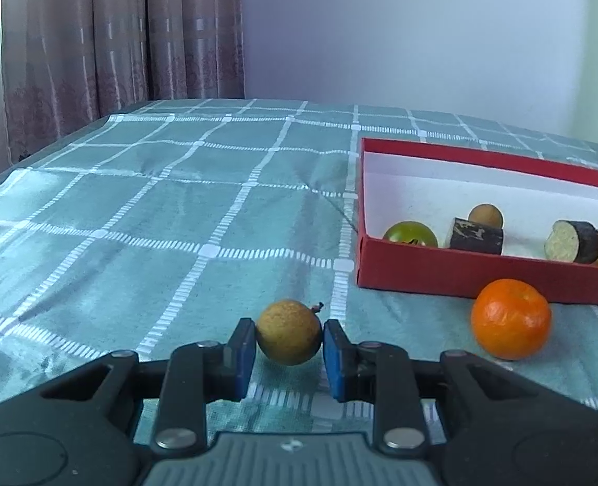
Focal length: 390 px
At which pixel can you see the green fruit, and how far away, in cm?
(410, 234), 21.6 cm

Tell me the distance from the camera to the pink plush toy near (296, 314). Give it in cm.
pink plush toy not visible

Please determine how far apart the checked tablecloth near (146, 216) and pixel (157, 295) are. Give it in cm.
roughly 10.0 cm

Depth to the red box near (441, 272), please. Give it in cm.
roughly 20.1 cm

Point to a small round brown fruit, then give the depth in cm.
(289, 330), 14.2 cm

